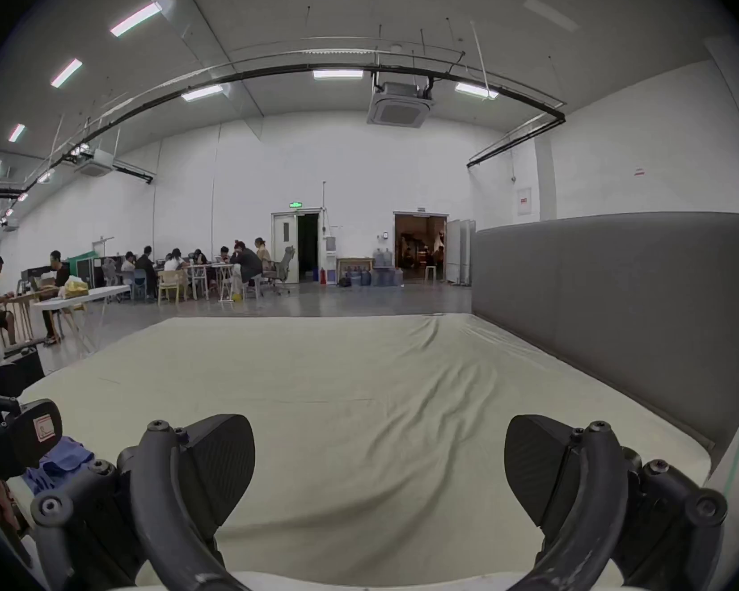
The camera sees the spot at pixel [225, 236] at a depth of 6.6m.
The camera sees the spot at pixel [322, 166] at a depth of 6.6m.
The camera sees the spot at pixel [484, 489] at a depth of 0.3m.
